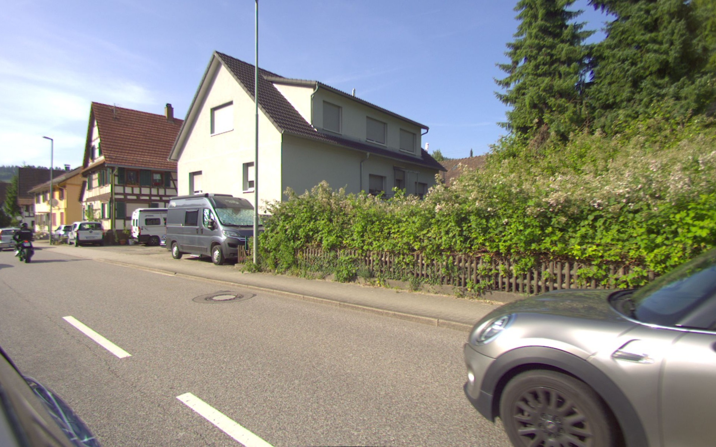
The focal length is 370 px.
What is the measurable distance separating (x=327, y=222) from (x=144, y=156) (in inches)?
1039

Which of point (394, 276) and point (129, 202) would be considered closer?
point (394, 276)

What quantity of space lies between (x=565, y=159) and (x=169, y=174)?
28746 millimetres

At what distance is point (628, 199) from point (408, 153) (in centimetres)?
1777

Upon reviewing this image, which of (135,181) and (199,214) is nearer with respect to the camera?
(199,214)

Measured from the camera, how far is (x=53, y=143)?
96.2ft

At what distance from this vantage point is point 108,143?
93.8ft

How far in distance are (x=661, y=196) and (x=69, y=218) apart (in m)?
44.9

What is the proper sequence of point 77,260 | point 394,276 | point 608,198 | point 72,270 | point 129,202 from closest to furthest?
point 608,198 → point 394,276 → point 72,270 → point 77,260 → point 129,202

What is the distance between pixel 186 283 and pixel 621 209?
9816 mm

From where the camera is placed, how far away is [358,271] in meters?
8.48

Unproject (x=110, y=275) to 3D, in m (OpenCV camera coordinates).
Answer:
(-7.90, 1.67, 12.13)

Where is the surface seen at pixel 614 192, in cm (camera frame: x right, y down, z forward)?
(395, -44, 561)

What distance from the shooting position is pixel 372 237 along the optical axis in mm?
8325

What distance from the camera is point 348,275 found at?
336 inches

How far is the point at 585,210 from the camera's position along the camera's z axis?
5.78 metres

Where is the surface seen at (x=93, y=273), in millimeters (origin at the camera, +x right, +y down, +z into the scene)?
(-8722, 1686, 12549)

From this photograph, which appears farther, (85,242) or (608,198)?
(85,242)

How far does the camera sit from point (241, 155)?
16394 millimetres

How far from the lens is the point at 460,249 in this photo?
6866 mm

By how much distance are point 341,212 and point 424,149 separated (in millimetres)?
19448

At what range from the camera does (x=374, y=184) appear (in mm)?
19890

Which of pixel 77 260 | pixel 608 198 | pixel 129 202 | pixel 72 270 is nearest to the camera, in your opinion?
pixel 608 198
